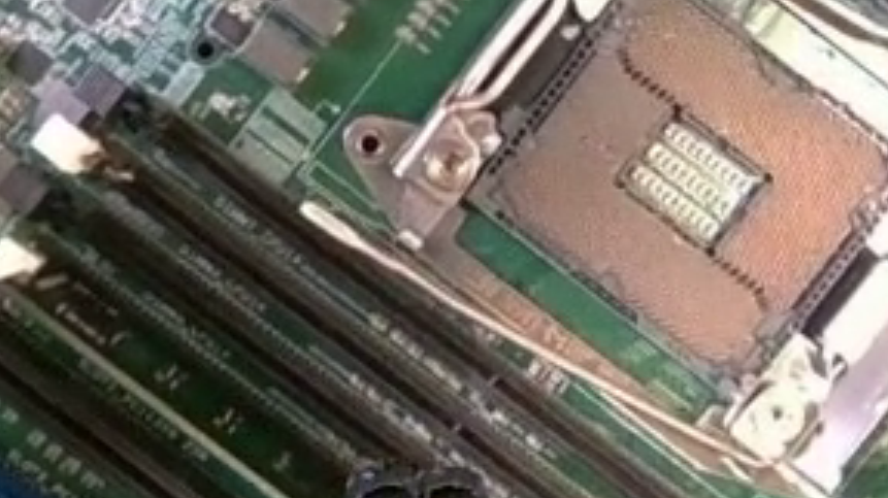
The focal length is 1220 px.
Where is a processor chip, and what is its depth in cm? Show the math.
Location: (682, 168)
Edges: (557, 78), (831, 280)
Apparent span = √((831 − 557)² + (280 − 78)²) = 340 px
Physical span ≈ 5.8 cm
Depth = focal length × physical span ÷ apparent span = 1220 × 5.8 ÷ 340 = 20.8 cm
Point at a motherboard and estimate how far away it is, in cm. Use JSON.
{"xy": [400, 13], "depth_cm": 20.8}
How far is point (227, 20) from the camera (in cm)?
20.9
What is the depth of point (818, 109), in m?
0.205
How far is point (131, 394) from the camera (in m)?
0.211
